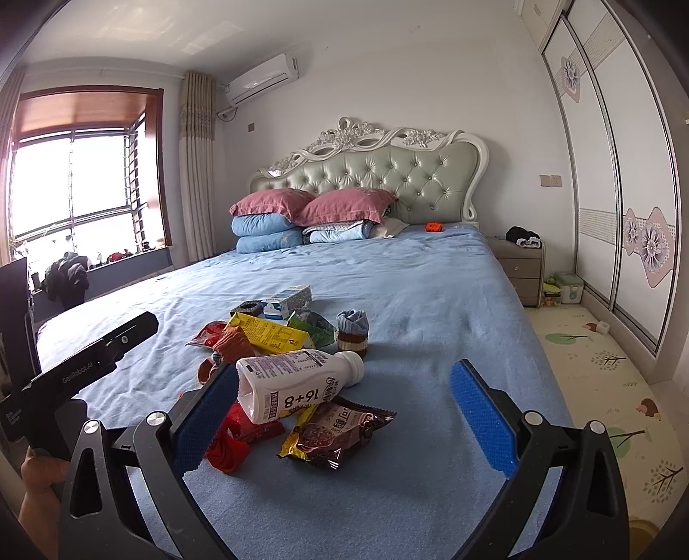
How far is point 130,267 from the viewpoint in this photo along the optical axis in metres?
1.695

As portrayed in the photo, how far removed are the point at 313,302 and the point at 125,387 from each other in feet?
1.378

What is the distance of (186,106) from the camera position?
5.827 ft

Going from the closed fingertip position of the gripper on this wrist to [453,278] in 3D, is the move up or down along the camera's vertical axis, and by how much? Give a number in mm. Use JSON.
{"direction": "up", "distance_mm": 66}

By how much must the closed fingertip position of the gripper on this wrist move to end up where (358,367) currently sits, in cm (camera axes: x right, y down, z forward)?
(1.6, 4.6, 14.6)

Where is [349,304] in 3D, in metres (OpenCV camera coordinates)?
(0.014, 0.030, 0.539)

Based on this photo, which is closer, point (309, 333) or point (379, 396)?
point (379, 396)

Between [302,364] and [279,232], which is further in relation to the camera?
[279,232]

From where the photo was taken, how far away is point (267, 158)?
7.487 ft

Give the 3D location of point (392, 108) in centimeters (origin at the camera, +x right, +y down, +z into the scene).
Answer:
(39.4, -144.9, 173.3)

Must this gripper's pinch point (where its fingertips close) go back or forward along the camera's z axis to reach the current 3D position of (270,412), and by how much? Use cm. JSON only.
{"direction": "forward", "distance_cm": 7.3}

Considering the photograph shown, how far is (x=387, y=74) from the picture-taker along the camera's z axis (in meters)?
1.635

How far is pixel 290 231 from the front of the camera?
1778mm

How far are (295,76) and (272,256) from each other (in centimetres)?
189.7

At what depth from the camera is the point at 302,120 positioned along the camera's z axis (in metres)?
2.041

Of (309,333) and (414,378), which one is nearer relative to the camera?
(414,378)

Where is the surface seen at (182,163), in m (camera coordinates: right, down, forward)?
(-1.492, -1.181, 1.925)

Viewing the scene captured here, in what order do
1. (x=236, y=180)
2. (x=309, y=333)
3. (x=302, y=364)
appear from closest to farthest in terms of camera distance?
(x=302, y=364) → (x=309, y=333) → (x=236, y=180)

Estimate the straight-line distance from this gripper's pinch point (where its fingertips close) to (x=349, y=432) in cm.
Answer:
9.7

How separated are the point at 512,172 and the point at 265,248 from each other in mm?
1948

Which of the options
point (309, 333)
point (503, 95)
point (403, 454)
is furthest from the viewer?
point (503, 95)

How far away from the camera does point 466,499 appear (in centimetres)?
12.5

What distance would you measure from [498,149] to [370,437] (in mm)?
2119

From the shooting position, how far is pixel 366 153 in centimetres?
187.8

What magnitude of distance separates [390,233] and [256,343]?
141.3cm

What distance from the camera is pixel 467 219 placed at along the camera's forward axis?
67.70 inches

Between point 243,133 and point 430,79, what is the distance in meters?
1.923
